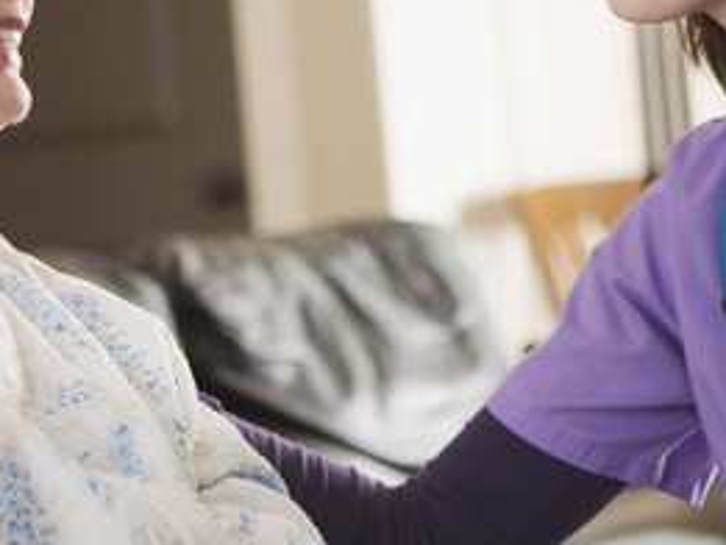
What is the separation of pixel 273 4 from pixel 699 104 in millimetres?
1288

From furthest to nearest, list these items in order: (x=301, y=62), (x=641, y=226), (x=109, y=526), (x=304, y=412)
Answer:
(x=301, y=62)
(x=304, y=412)
(x=641, y=226)
(x=109, y=526)

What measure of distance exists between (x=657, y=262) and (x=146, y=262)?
144 centimetres

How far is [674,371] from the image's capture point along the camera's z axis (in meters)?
1.84

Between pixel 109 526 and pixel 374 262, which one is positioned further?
pixel 374 262

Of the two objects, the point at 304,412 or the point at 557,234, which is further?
the point at 557,234

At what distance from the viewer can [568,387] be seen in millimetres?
1847

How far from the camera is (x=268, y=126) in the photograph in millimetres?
4896

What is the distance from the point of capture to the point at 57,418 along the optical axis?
1.62m

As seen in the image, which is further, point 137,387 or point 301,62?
point 301,62

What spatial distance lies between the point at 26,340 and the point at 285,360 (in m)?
1.57

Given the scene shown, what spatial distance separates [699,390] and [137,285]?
1.40 meters

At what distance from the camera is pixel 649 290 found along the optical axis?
1829 mm

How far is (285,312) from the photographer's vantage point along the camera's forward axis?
10.8 feet

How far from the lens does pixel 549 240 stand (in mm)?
5114

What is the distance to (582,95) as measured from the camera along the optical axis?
5472 millimetres

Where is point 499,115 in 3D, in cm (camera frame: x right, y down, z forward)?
(30, -34, 524)

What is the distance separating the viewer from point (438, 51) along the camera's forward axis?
16.6 feet

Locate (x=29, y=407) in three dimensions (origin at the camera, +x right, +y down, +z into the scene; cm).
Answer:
(-22, 9, 162)

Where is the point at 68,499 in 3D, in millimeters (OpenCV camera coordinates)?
(-184, 141, 1506)

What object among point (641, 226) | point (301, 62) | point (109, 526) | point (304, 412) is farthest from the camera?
point (301, 62)

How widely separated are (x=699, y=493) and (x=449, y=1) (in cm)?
328

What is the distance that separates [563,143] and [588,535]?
2009mm
